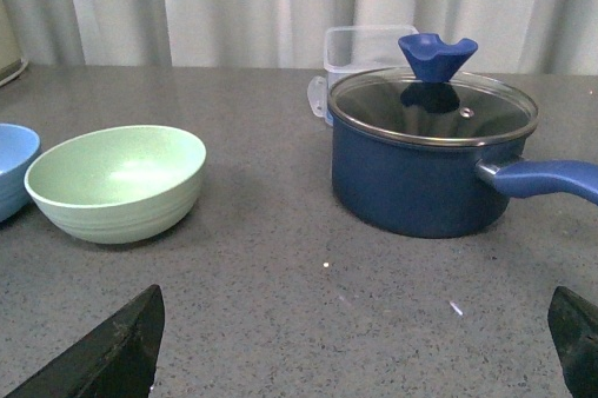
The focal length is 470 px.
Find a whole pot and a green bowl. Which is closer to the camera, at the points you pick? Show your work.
Whole pot: at (430, 166), depth ~ 33.9 cm
Green bowl: at (113, 186), depth ~ 42.6 cm
Depths: 33.9 < 42.6
Closer to the camera: whole pot
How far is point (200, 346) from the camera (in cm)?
28.5
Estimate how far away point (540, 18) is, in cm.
72.9
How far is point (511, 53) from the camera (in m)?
0.75
